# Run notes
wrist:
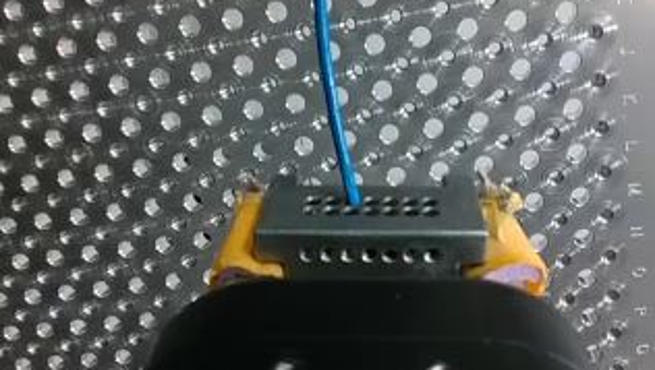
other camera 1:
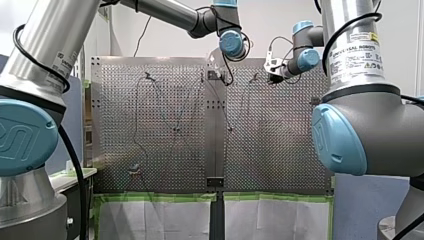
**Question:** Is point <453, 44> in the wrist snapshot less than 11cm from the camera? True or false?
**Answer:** false

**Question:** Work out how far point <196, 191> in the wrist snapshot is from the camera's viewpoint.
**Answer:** Around 30.3cm.

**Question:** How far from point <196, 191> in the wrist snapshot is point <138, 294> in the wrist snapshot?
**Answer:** Approximately 6.8cm.

